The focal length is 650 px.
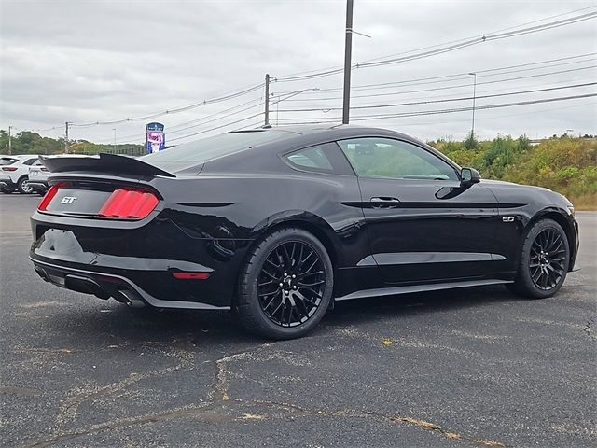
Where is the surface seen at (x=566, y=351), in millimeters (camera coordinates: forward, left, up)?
(4039, -1659, -788)

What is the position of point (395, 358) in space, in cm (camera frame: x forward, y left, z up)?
(381, -57, -79)

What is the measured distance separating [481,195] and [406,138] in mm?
777

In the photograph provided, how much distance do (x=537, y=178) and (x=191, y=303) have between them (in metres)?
35.8

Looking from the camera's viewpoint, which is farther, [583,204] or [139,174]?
[583,204]

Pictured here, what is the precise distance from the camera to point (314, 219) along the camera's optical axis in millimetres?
4250

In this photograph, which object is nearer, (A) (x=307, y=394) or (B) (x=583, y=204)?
(A) (x=307, y=394)

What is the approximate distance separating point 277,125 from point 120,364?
2.41 metres

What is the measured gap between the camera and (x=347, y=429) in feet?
9.22

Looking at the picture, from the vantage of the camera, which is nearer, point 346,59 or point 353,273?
point 353,273

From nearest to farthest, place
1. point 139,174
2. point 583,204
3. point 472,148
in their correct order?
point 139,174
point 583,204
point 472,148

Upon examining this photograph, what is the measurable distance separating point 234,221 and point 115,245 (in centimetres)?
71

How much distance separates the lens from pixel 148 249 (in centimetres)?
375

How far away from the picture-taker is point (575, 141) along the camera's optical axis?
38.9m

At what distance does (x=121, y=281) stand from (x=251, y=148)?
1.26 metres

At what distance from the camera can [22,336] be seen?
418 cm

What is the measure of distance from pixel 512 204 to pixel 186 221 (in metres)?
2.88

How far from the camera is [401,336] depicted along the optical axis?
169 inches

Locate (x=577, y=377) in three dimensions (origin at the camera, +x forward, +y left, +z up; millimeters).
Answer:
(3561, -1523, -837)

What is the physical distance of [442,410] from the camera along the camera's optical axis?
10.0 ft

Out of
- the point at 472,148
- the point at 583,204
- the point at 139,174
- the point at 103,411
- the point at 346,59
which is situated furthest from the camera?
the point at 472,148

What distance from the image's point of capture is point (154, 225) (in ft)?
12.3

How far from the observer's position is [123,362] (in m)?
3.66
